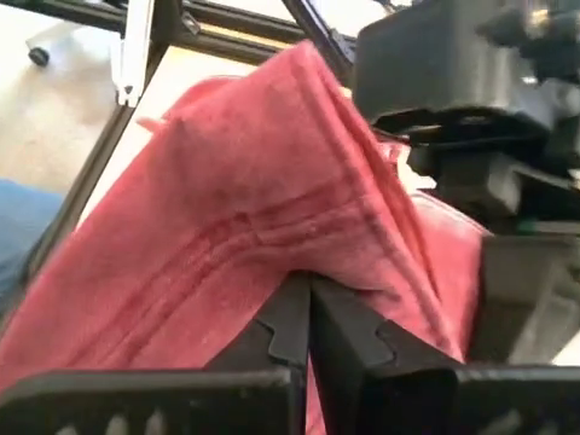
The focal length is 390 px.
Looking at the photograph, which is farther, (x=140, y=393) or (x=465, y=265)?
(x=465, y=265)

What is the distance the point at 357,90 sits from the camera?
0.404 feet

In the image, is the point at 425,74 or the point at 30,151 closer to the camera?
the point at 425,74

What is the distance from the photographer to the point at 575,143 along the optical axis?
122 millimetres

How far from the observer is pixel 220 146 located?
0.296ft

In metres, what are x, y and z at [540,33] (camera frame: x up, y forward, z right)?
(0.045, 0.098, 0.061)

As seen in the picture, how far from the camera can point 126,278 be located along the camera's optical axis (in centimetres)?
10.2

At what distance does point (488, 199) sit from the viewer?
0.445ft

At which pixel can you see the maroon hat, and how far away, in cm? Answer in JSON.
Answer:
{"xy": [244, 230], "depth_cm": 9.9}

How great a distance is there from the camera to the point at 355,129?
0.088m

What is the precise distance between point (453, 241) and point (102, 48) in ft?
6.088

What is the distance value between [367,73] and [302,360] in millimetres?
91

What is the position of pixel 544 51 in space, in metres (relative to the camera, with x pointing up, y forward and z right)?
(0.043, 0.103, 0.065)

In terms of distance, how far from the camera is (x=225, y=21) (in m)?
0.492

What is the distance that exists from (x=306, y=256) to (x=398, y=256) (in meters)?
0.022

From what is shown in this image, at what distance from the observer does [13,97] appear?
1.450 m

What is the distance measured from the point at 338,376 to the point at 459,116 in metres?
0.076
